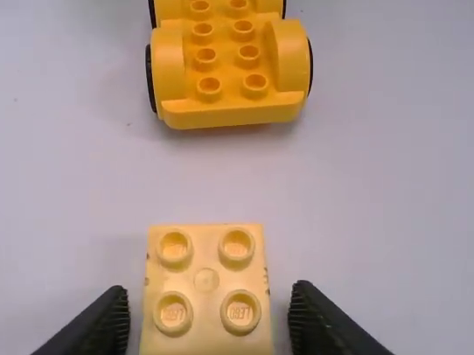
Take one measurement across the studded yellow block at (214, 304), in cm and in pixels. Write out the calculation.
True size: about 3.0 cm
Endpoints: (143, 304), (268, 304)
Size in pixels = 268 - 143 = 125 px
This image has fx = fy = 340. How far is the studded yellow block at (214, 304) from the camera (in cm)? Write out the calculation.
Depth = focal length * true size / size in pixels = 340 * 3.0 / 125 = 8.2 cm
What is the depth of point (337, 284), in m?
0.10
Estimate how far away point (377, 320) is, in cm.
9.8
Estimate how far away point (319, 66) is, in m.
0.16
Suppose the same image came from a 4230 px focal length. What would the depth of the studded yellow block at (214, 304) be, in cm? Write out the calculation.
Depth = focal length * true size / size in pixels = 4230 * 3.0 / 125 = 101.5 cm
